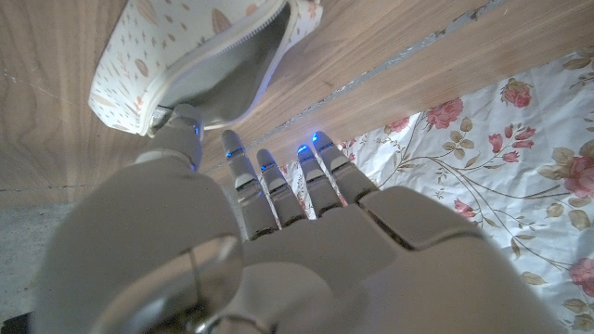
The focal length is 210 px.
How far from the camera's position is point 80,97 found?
182 millimetres

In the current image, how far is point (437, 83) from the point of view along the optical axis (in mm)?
309

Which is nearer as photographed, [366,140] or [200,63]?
[200,63]

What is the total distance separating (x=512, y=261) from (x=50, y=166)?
0.750 m

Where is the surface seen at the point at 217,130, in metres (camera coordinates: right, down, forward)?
(-0.113, -0.057, 0.313)

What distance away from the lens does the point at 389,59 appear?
0.735 ft

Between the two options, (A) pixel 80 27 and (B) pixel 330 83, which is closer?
(A) pixel 80 27

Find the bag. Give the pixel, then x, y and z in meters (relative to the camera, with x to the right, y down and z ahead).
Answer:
(176, 65), at (-0.072, -0.061, 0.130)

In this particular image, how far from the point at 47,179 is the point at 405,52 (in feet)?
1.948

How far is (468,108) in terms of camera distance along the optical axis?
38.4 centimetres

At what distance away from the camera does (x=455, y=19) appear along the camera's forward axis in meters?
0.183

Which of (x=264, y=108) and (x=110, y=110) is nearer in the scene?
(x=110, y=110)

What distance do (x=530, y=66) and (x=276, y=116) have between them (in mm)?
395

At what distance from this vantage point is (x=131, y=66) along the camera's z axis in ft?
0.450

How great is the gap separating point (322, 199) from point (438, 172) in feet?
1.338

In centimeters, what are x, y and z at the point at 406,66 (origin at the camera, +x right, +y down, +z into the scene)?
(13.4, -11.4, 24.5)

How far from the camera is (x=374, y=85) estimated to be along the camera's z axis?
0.907ft

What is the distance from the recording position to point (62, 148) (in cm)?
27.1
